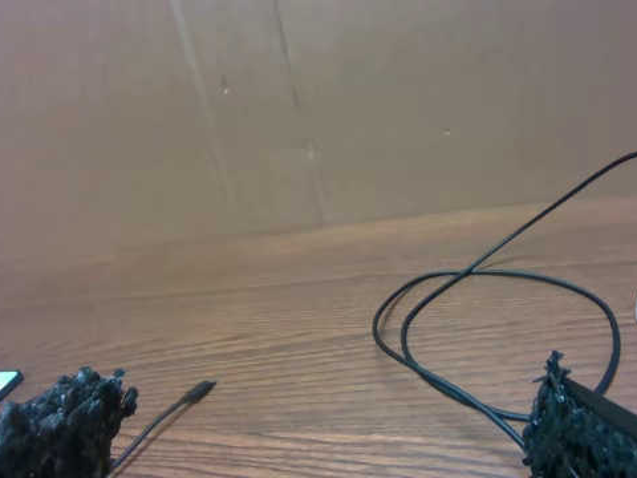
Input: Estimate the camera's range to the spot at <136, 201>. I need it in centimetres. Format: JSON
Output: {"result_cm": 72.2}
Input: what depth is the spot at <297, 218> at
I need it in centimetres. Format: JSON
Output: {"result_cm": 67.1}
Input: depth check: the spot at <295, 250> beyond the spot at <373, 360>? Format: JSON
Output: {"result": true}
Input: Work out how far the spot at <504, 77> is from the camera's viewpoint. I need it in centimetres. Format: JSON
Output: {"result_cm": 52.4}
